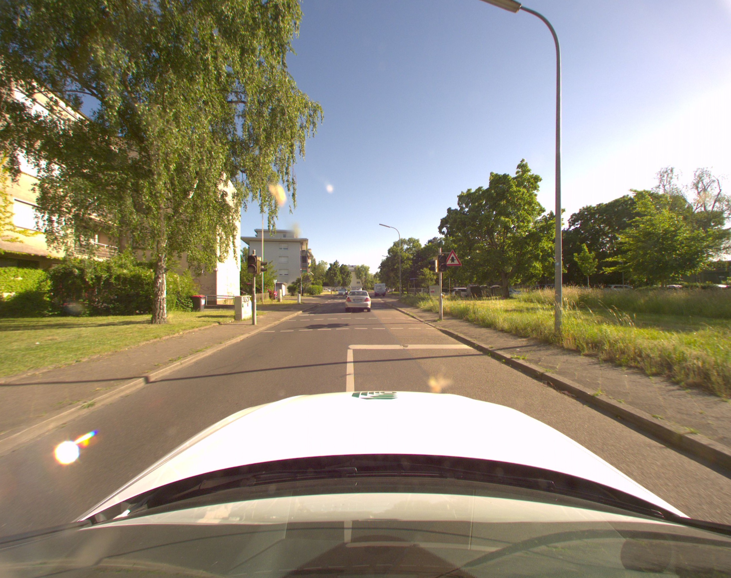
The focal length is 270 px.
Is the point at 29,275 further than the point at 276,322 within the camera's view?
Yes

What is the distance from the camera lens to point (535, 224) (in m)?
29.9

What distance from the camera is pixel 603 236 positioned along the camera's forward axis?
4606 centimetres

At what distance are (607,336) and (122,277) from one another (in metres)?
20.0

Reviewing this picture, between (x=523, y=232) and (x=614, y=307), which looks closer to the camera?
(x=614, y=307)

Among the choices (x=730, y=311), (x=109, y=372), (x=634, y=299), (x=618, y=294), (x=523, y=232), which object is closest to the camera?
(x=109, y=372)

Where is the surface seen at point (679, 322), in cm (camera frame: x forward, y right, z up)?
(844, 954, -107)

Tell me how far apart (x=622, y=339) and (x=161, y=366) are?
9401 millimetres

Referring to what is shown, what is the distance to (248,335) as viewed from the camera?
952 centimetres

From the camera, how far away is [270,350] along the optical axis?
7.12m

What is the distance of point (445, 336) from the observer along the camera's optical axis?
351 inches

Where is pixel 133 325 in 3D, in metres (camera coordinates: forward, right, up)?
(9.94, -8.62, -1.37)

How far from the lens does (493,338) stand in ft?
26.2

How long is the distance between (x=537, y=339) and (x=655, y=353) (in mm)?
2470

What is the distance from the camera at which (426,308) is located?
1791 centimetres

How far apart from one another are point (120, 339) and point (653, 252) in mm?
24804

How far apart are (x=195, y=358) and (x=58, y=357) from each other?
8.01 ft

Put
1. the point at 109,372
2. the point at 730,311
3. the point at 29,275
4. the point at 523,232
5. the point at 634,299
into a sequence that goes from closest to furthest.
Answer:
1. the point at 109,372
2. the point at 730,311
3. the point at 634,299
4. the point at 29,275
5. the point at 523,232

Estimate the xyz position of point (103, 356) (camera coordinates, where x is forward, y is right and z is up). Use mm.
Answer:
(6126, -5982, -1525)

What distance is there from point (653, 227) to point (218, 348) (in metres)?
22.0

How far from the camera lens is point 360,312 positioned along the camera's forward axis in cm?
1813

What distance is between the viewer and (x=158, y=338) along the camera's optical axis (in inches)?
313

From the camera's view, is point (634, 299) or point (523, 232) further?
point (523, 232)
